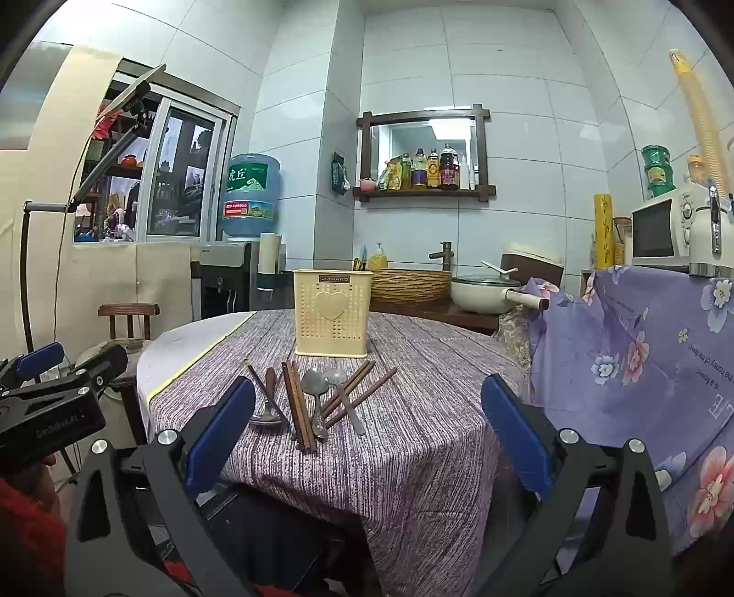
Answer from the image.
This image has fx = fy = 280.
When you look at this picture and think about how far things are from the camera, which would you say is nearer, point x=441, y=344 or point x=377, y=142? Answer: point x=441, y=344
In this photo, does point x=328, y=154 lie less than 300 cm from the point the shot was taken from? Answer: Yes.
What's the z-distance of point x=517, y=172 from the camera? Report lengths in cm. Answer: 123.0
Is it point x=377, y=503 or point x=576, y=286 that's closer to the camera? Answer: point x=377, y=503
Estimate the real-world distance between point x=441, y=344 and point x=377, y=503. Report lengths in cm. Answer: 44.4
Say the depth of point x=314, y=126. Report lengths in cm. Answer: 119.0
